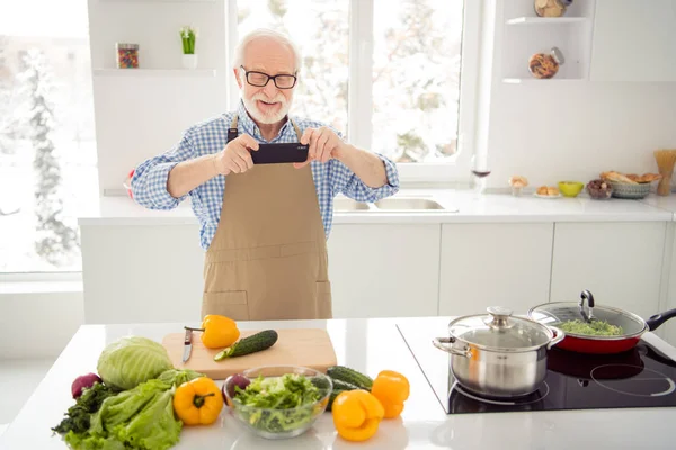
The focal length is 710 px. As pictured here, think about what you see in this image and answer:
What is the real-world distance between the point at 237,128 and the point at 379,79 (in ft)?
5.78

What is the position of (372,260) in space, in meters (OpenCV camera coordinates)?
(0.15, 0.16, 3.18)

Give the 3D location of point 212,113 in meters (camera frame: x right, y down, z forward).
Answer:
(-0.64, -0.57, 3.59)

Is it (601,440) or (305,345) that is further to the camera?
(305,345)

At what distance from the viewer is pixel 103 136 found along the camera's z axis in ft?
11.7

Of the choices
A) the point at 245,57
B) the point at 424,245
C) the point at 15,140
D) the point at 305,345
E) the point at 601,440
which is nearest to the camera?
the point at 601,440

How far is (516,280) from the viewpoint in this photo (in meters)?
3.26

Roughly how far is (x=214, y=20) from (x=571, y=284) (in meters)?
2.14

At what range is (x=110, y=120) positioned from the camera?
11.6 feet

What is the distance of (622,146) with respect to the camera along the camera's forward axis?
3877 mm

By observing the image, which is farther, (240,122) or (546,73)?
(546,73)

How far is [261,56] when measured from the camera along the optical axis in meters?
2.03

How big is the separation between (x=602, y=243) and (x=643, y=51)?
98 centimetres

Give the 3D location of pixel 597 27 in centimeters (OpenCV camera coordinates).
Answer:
(125, -95, 341)

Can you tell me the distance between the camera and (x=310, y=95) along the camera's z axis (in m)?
3.79

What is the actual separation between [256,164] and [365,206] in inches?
61.3

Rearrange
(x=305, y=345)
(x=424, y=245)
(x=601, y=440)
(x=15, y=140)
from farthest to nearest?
(x=15, y=140)
(x=424, y=245)
(x=305, y=345)
(x=601, y=440)

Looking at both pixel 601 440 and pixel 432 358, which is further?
pixel 432 358

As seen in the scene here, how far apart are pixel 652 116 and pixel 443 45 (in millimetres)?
1212

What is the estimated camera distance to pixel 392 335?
183 centimetres

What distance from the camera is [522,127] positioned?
3.83 metres

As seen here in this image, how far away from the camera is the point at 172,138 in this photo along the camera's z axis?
3.58m

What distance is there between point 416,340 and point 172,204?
818mm
